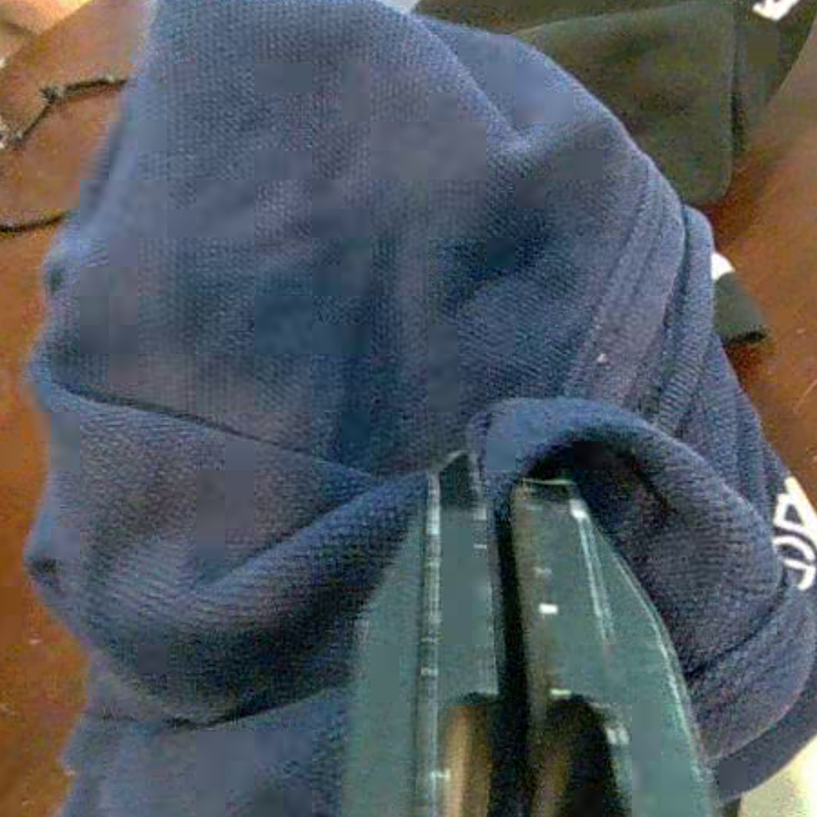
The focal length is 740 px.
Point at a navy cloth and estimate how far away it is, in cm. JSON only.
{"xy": [358, 256], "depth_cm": 11.9}
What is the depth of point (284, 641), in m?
0.100
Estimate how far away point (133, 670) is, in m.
0.102
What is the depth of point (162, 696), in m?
0.103
